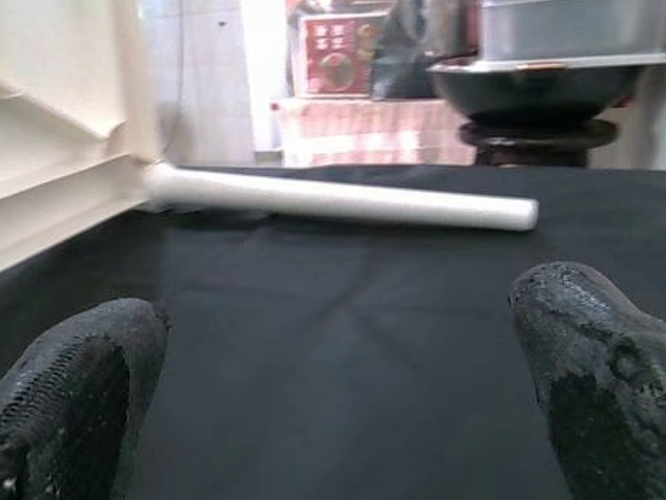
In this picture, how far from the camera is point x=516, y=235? approximately 50.5 cm
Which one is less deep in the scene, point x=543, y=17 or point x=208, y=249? point x=208, y=249
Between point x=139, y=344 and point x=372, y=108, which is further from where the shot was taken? point x=372, y=108
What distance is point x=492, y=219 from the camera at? approximately 51.4 cm
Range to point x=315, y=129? approximately 149.3 cm
